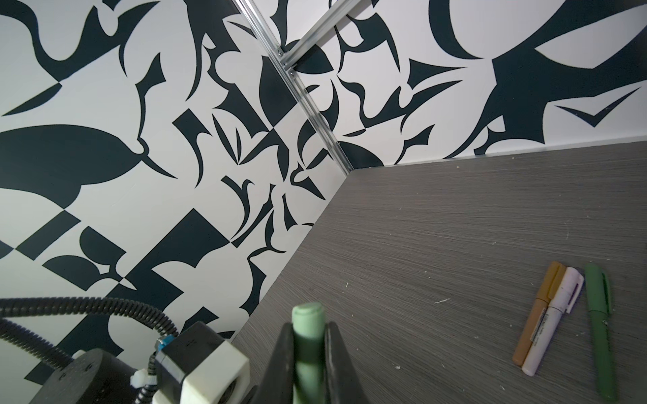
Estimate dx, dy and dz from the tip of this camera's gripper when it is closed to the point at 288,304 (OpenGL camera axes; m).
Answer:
(-0.050, -0.184, -0.470)

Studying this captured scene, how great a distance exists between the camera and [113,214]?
51.0 cm

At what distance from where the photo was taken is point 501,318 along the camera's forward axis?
0.986 ft

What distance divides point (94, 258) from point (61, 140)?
0.236m

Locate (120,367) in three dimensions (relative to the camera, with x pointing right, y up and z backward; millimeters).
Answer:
(-146, -119, -176)

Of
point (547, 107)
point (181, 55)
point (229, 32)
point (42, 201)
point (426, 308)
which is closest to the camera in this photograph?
point (426, 308)

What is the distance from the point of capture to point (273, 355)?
7.4cm

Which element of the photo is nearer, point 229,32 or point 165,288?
point 165,288

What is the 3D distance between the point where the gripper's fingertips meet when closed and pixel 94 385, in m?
0.172

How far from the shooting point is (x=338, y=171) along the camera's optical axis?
34.73 inches

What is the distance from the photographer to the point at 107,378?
16.4 cm

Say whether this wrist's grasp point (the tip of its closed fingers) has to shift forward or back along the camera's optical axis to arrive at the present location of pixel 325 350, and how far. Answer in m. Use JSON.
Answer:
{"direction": "back", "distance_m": 0.017}

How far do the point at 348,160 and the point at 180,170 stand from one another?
0.561 metres

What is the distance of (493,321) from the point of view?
0.304 meters

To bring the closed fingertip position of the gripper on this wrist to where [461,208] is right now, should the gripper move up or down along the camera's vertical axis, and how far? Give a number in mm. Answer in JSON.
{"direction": "up", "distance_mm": 42}

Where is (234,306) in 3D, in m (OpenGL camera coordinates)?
(-0.221, -0.285, -0.674)

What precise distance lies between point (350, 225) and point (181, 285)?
18.55 inches

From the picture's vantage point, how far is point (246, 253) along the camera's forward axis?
68.8 centimetres

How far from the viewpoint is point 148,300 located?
1.818 feet

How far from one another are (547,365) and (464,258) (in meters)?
0.153

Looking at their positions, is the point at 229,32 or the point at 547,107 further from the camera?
the point at 229,32

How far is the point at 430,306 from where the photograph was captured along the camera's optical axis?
36.3 centimetres

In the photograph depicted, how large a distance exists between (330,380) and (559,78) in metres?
0.575

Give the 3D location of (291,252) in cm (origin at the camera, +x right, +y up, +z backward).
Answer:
(-6.0, -15.6, -77.8)

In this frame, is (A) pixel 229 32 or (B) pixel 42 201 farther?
(A) pixel 229 32

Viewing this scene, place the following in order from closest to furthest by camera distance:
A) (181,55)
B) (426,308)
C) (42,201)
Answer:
(426,308) < (42,201) < (181,55)

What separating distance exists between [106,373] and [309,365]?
178 mm
